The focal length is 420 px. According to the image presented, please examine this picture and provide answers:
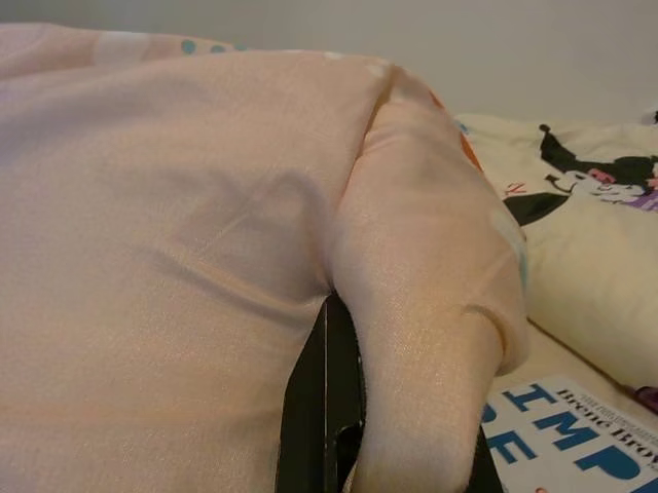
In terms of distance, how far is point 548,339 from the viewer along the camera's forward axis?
1.398 ft

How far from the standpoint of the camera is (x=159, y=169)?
0.362 ft

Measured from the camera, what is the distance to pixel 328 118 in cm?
11.5

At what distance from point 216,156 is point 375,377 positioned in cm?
7.3

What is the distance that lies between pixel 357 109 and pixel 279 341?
68 mm

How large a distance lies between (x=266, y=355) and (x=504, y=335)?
0.168 feet

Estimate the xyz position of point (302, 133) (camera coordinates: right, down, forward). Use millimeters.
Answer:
(-7, -29, 112)

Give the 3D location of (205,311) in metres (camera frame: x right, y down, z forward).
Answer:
(-0.029, 0.017, 0.097)

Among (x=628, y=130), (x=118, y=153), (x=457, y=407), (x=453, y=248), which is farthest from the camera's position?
(x=628, y=130)

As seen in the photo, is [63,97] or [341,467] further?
[63,97]

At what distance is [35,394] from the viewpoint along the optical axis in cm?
8.2

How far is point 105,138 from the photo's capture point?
0.12m

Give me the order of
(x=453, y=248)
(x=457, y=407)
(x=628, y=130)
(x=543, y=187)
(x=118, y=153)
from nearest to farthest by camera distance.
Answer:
(x=457, y=407), (x=453, y=248), (x=118, y=153), (x=543, y=187), (x=628, y=130)

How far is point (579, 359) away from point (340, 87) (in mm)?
401

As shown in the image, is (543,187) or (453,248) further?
(543,187)

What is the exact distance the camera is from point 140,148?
113mm

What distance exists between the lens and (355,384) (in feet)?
0.23

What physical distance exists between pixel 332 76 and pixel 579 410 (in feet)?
1.18

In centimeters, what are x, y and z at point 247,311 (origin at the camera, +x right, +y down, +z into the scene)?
(-2.0, 1.7, 10.1)

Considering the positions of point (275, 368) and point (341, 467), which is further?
point (275, 368)

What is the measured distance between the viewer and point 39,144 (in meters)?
0.12

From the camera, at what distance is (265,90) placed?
4.70 inches

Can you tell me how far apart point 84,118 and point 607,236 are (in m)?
0.45
